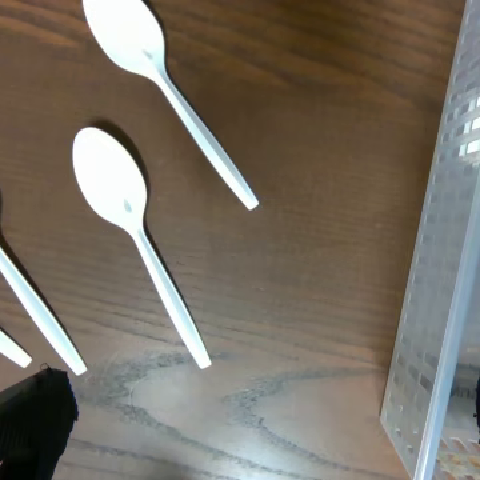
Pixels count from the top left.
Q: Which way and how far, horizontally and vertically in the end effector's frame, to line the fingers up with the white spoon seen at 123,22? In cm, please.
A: Left by 8.9 cm, up by 7.6 cm.
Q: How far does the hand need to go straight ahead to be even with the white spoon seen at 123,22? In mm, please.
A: 224 mm.
